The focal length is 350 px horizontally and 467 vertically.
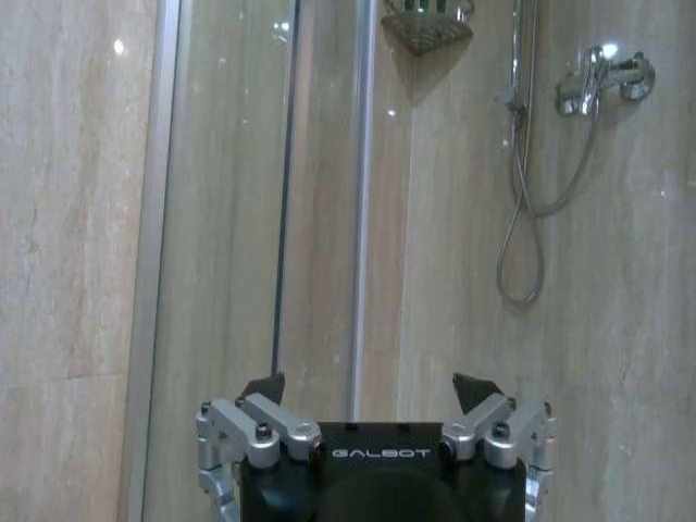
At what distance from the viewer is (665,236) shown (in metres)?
0.82

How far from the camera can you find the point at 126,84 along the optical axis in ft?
2.08

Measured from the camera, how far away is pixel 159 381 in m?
0.64

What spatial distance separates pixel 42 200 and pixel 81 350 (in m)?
0.19

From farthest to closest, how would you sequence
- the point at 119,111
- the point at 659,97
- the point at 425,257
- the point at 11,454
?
the point at 425,257, the point at 659,97, the point at 119,111, the point at 11,454

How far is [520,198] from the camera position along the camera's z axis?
102.6 centimetres

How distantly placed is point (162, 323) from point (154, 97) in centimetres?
31.7

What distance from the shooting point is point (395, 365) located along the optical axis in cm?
124.1

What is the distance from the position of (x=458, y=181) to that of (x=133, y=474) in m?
1.04

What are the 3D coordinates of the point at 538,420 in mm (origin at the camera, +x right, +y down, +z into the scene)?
(85, 53, 161)

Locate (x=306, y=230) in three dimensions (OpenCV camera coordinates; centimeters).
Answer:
(-12.4, -7.1, 94.6)

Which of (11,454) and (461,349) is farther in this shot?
(461,349)

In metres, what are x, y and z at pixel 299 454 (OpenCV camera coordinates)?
(-0.020, 0.053, 0.132)

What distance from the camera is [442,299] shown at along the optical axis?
1.16m

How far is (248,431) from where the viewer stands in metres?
0.14

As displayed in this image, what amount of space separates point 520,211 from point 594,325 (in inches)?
11.69

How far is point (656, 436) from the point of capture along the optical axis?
796 millimetres

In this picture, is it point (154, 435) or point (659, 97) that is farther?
point (659, 97)

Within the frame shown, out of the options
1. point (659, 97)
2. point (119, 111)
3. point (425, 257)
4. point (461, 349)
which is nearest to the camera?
point (119, 111)

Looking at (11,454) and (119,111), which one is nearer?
(11,454)

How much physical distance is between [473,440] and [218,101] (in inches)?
29.38

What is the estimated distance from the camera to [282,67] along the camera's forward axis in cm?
87.6

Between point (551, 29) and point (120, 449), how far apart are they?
130.1cm
